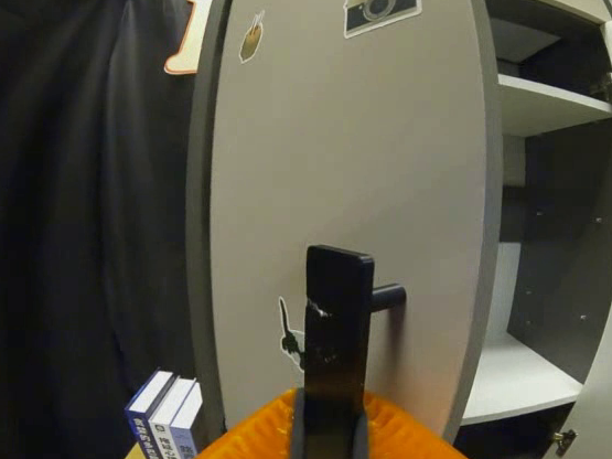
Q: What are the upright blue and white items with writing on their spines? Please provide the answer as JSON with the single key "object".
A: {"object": "books"}
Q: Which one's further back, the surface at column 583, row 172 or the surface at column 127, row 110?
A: surface at column 127, row 110
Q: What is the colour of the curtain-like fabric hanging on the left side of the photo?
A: The hanging fabric is black.
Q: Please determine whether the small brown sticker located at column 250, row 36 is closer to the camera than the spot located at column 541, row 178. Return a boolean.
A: True
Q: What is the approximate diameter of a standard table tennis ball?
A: About 40 millimetres
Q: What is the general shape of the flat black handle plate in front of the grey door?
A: The handle plate is rectangular and elongated.
